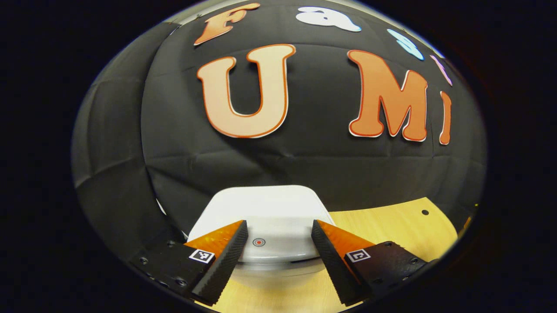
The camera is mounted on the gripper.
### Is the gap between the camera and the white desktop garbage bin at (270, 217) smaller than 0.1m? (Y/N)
N

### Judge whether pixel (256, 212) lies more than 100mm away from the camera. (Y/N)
Y

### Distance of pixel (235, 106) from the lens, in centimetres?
37

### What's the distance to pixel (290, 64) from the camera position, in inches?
11

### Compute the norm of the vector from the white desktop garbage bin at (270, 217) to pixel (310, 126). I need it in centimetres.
29

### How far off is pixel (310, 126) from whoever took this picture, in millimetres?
368

